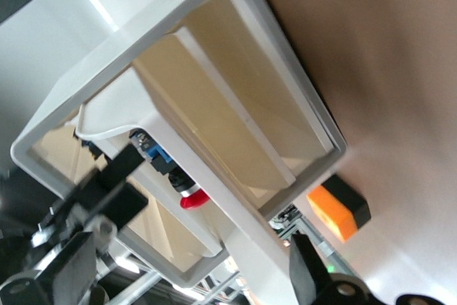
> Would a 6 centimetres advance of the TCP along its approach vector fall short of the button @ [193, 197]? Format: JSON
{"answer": true}
